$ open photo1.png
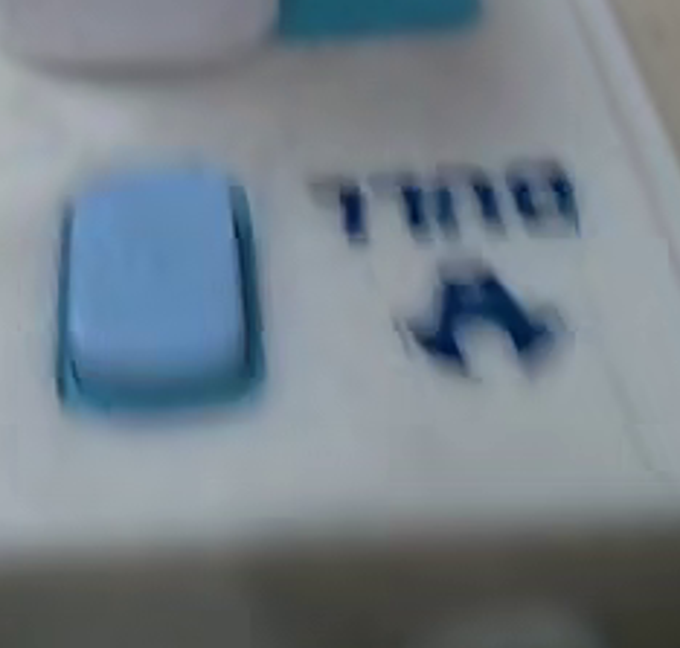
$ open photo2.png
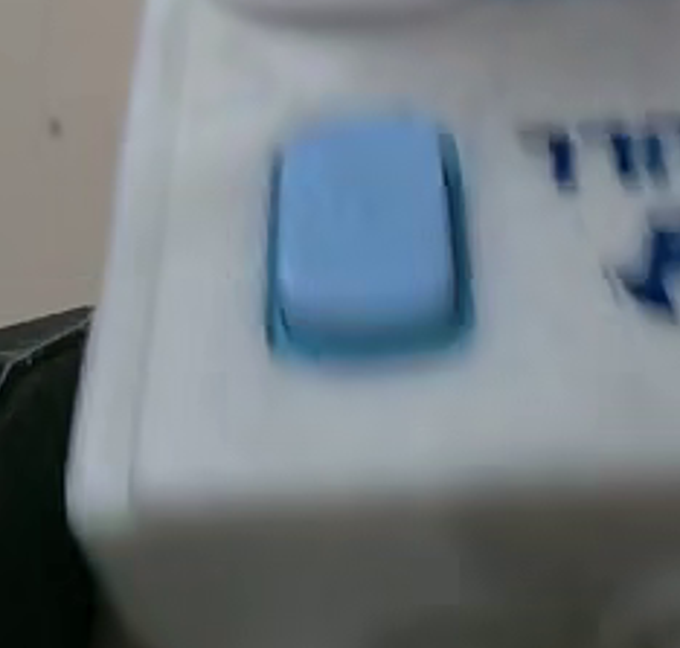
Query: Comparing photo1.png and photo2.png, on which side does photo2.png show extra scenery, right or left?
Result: left
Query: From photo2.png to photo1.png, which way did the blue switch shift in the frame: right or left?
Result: left
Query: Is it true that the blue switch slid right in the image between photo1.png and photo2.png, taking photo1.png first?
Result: yes
